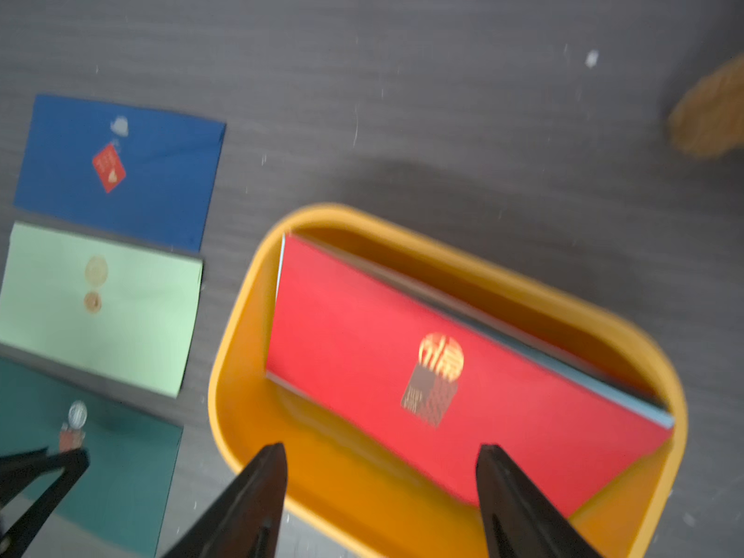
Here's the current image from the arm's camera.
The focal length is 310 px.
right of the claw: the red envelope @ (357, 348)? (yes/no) no
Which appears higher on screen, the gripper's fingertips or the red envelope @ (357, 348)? the red envelope @ (357, 348)
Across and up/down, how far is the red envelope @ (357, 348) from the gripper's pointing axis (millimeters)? left: 21, then down: 31
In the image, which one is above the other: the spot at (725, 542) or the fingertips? the fingertips
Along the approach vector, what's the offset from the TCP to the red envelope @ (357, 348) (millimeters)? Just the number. 89
